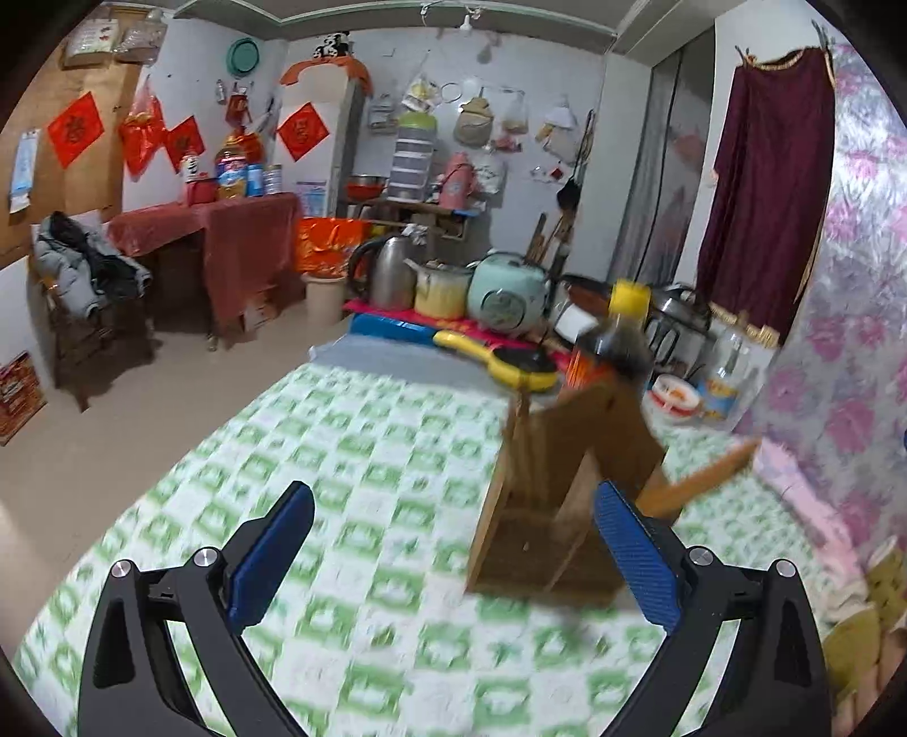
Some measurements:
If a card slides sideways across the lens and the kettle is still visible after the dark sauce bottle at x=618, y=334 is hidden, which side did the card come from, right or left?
Right
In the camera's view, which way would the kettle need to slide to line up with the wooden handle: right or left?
Right
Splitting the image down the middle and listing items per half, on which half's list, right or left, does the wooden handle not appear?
Left
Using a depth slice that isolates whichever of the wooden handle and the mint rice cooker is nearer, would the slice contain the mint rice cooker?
No
